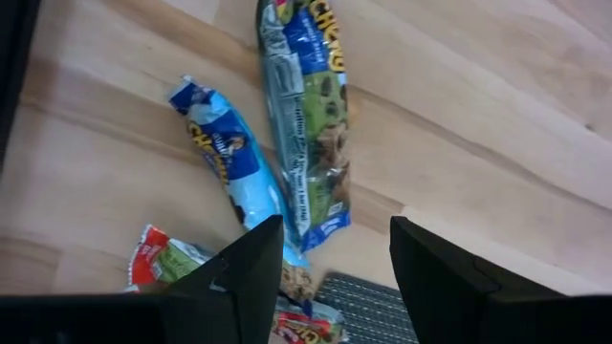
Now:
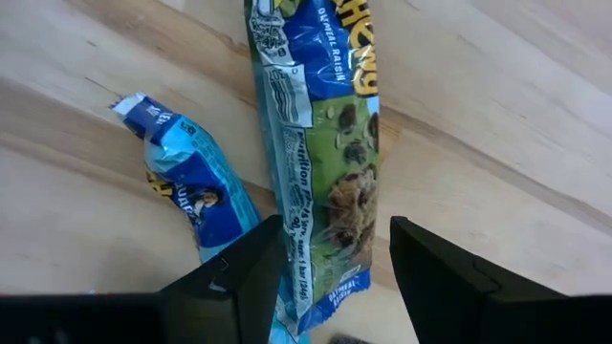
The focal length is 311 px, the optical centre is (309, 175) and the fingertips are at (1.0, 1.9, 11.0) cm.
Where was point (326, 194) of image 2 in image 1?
[315, 137]
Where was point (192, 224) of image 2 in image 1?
[224, 164]
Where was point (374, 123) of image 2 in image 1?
[343, 91]
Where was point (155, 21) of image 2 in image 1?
[193, 31]
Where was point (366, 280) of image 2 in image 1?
[347, 219]
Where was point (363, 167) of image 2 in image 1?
[338, 120]
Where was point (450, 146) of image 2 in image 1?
[396, 111]
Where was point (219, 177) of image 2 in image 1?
[244, 128]
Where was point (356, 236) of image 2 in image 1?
[337, 172]
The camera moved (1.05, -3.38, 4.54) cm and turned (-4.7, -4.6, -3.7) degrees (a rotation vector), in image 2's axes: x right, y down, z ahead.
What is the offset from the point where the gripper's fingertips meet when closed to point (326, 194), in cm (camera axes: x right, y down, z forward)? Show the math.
In image 1: (315, 137)
Lens distortion: small
Without the rotation = (315, 137) rotated by (4.7, 4.6, 3.7) degrees = (344, 112)
Parallax in y = 112 - 194 = -82 px
Pixels from centre = 112 - 175 = -63 px
Depth = (focal length * move down - pixels from centre * move ahead) / parallax = (311 * (-3.38) - (-63) * 4.54) / (-82) = (-1051.18 - (-286.02)) / (-82) = -765.16 / (-82) = 9.3 cm
Right of the camera = (x - centre x) * depth / focal length = (326 - 309) * 9.3 / 311 = 0.5 cm
Down from the camera = (y - centre y) * depth / focal length = (194 - 175) * 9.3 / 311 = 0.6 cm
Offset = (right, down, depth) - fingertips = (0.5, 0.6, 9.3) - (1.0, 1.9, 11.0) = (-0.5, -1.3, -1.7) cm
Is that point where the fingertips would close? no
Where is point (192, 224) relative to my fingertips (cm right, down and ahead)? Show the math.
In image 1: (224, 164)
Lens distortion: small
Without the rotation = (224, 164) rotated by (4.7, 4.6, 3.7) degrees = (252, 134)
Parallax in y = 134 - 224 = -90 px
Pixels from centre = 134 - 175 = -41 px
Depth = (focal length * move down - pixels from centre * move ahead) / parallax = (311 * (-3.38) - (-41) * 4.54) / (-90) = (-1051.18 - (-186.14)) / (-90) = -865.04 / (-90) = 9.6 cm
Right of the camera = (x - centre x) * depth / focal length = (192 - 309) * 9.6 / 311 = -3.6 cm
Down from the camera = (y - centre y) * depth / focal length = (224 - 175) * 9.6 / 311 = 1.5 cm
Offset = (right, down, depth) - fingertips = (-3.6, 1.5, 9.6) - (1.0, 1.9, 11.0) = (-4.6, -0.4, -1.4) cm
Is that point where the fingertips would close? maybe
